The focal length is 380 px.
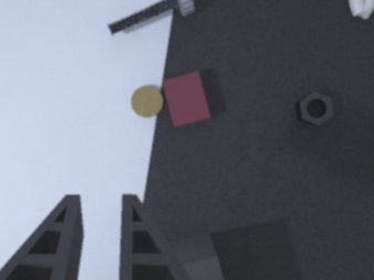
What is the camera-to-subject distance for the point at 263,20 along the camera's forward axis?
0.719 ft

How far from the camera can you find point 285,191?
22.0cm

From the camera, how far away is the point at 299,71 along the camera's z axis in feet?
0.722

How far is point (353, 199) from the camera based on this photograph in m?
0.221

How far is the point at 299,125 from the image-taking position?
220mm

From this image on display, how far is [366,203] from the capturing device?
22.2 centimetres

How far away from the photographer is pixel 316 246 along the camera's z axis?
0.221 metres

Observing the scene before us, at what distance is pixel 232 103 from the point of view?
21.9cm
